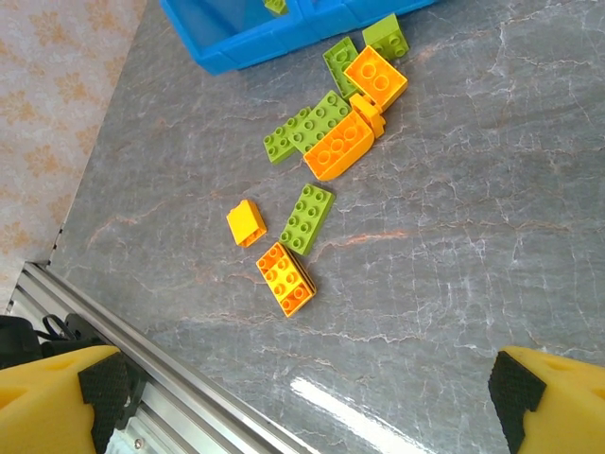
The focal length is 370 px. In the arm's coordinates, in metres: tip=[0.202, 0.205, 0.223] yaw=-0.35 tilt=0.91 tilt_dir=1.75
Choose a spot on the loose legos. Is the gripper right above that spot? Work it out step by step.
Loose legos: at (326, 142)
Spot straight below the gripper: (466, 346)
Error right in the image: about -0.097 m
Error up in the image: about 0.180 m
Image right, in the arm's axes = (cos(yaw), sin(yaw)) = (cos(-0.35), sin(-0.35)) = (0.939, -0.343)
Image up, in the arm's axes = (-sin(yaw), cos(yaw)) = (0.343, 0.939)
Move = error right * image right + error up * image up = -0.097 * (0.939, -0.343) + 0.180 * (0.343, 0.939) = (-0.029, 0.202) m
Target = tip + move = (0.202, 0.205) + (-0.029, 0.202) = (0.173, 0.407) m
Length of the move = sqrt((-0.029)^2 + 0.202^2) = 0.204 m
Lined up (within 0.02 m)? 0.204 >= 0.02, so no
